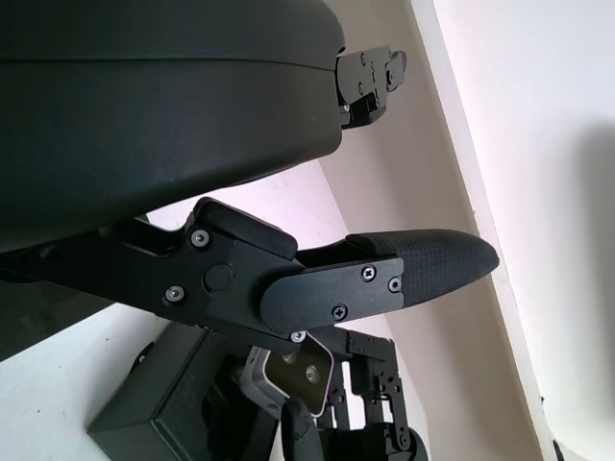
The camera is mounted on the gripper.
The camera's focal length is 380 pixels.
What's the camera depth reading for point column 524, row 404? I need it in millimeters. Tell me briefly.
607 millimetres.
I'd like the distance from the camera to point column 494, row 395. I need it in millimeters. Tell me briefly.
Roughly 647 millimetres.
Which object lies further away from the lens, point column 25, row 434 or point column 490, row 349? Tell me briefly.
Point column 490, row 349, it's more distant.
Find the depth of point column 432, row 175. I need it in millimeters. Tell me briefly.
Roughly 513 millimetres.
Point column 418, row 29 — depth? I need it in millimeters. Tell me briefly.
Maybe 422 millimetres.
Measure point column 418, row 29 to point column 486, row 306, straight line. I need it in millimeters. Tell me briefly.
It's about 403 millimetres.
Camera-to-point column 486, row 306 range? I need it in millimeters. Tell me briefly.
Roughly 570 millimetres.
